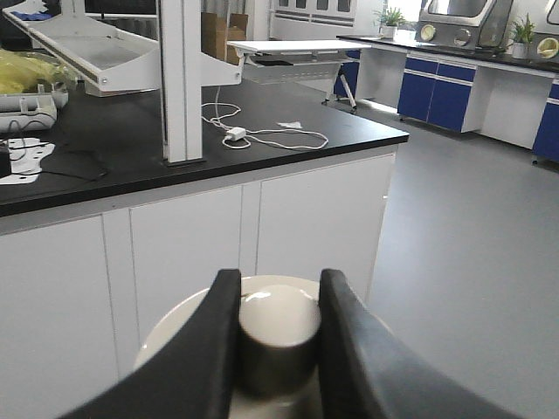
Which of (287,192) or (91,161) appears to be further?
(287,192)

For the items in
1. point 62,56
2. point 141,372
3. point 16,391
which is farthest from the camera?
point 62,56

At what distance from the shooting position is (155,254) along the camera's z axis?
1.026 metres

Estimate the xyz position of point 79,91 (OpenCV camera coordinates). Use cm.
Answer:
(-75.0, -39.5, 165.3)

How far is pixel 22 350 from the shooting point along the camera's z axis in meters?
0.929

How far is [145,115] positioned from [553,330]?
175.3 cm

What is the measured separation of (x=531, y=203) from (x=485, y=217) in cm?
47.3

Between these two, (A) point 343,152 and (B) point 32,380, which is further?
(A) point 343,152

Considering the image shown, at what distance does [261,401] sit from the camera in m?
0.103

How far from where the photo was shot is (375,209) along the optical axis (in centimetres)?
145.4

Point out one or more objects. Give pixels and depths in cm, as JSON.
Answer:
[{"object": "black-topped counter", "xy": [340, 123], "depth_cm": 145.1}]

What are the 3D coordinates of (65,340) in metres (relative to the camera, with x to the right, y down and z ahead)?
(-0.473, 0.327, 0.980)

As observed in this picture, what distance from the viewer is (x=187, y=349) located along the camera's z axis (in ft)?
0.272

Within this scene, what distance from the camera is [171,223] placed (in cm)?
101.7

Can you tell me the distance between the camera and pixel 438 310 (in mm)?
1810

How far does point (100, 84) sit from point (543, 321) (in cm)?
186.0

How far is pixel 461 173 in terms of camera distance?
3.325m

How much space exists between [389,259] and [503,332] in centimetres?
58.8
